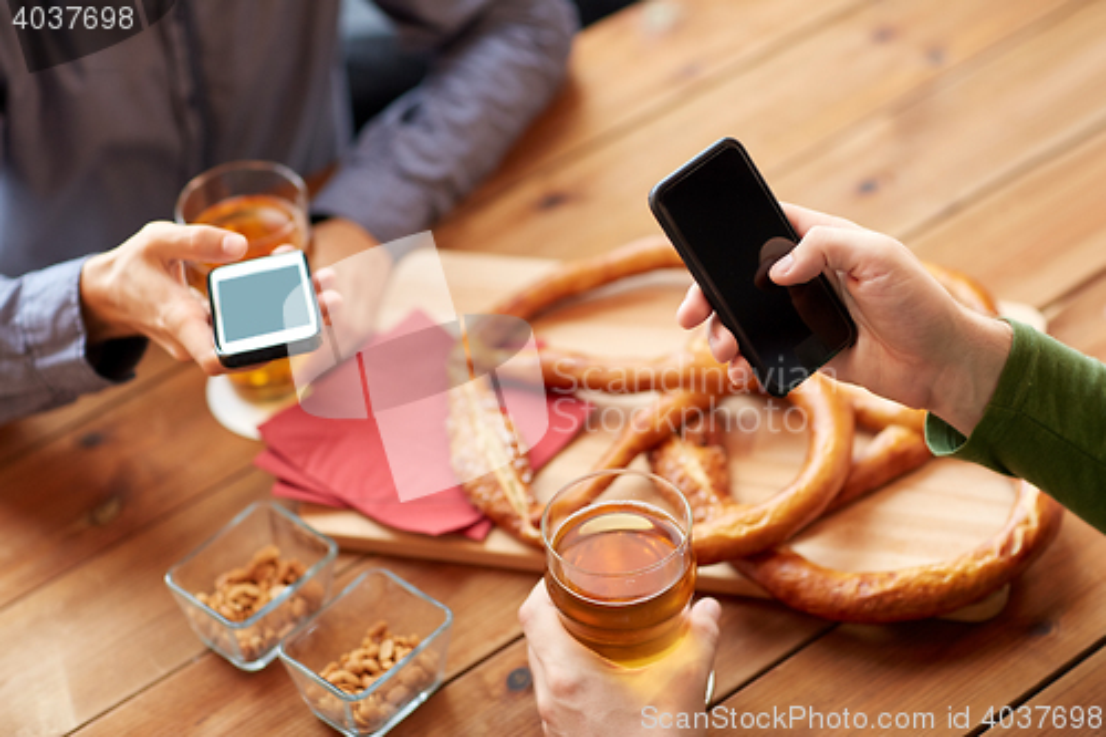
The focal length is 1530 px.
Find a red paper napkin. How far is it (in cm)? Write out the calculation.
Position in the image: (361, 445)
Edge pixels: (255, 459), (582, 419)
Span in the image = √((582 - 255)² + (459 - 419)²) = 329 px
Real span ≈ 19.9 cm
Distance = focal length × real span / span in the image = 1530 × 19.9 / 329 = 92.5 cm
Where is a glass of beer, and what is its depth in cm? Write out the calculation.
Position in the image: (262, 229)
Edge pixels: (242, 162), (264, 399)
Span in the image = √((264 - 242)² + (399 - 162)²) = 238 px
Real span ≈ 15.5 cm
Distance = focal length × real span / span in the image = 1530 × 15.5 / 238 = 99.6 cm
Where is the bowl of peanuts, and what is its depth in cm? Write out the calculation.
Position in the image: (370, 654)
Edge pixels: (310, 707), (434, 600)
Span in the image = √((434 - 310)² + (707 - 600)²) = 164 px
Real span ≈ 8.6 cm
Distance = focal length × real span / span in the image = 1530 × 8.6 / 164 = 80.2 cm
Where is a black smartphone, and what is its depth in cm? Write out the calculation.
Position in the image: (742, 264)
Edge pixels: (689, 162), (812, 372)
Span in the image = √((812 - 689)² + (372 - 162)²) = 243 px
Real span ≈ 13.0 cm
Distance = focal length × real span / span in the image = 1530 × 13.0 / 243 = 81.9 cm
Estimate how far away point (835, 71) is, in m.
1.202
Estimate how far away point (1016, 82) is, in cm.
115.4
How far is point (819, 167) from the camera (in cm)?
110.8
